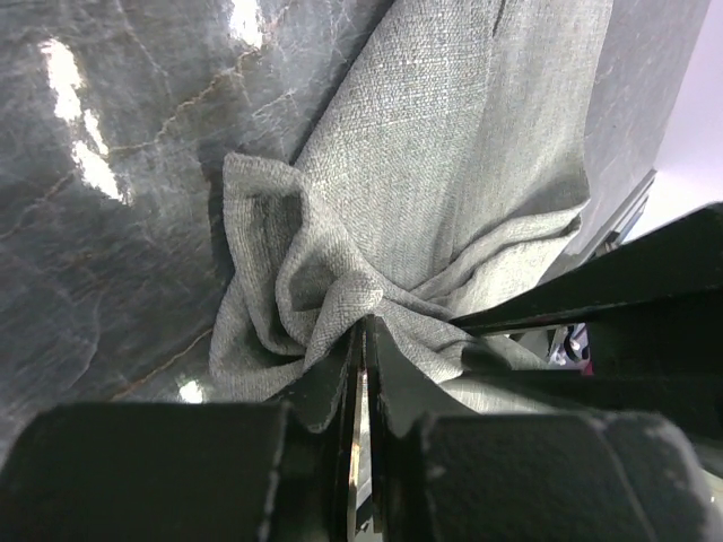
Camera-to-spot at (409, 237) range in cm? 16.5 cm.
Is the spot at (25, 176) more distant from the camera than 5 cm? Yes.
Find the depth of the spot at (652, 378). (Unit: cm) 12.6 cm.
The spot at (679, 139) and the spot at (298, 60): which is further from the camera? The spot at (679, 139).
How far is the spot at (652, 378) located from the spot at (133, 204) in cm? 14.2 cm.
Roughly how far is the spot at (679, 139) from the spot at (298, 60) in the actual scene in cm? 70.0 cm.
